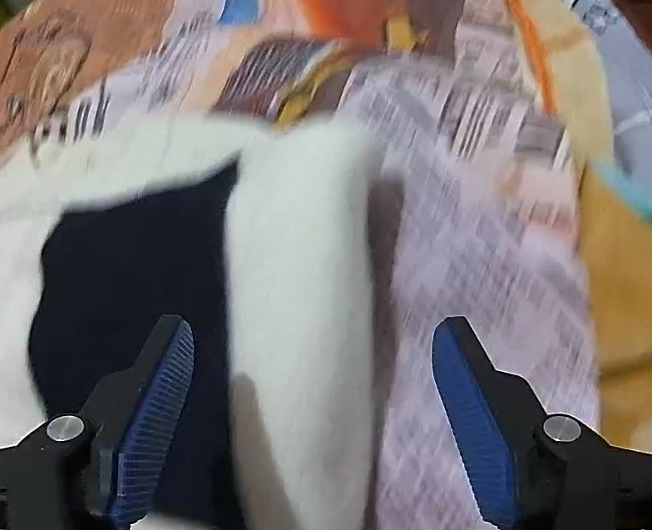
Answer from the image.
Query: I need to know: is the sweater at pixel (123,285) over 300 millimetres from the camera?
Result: No.
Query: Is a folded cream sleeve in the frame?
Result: Yes.
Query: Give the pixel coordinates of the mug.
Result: I'd need a view that shows the mug, and this one doesn't.
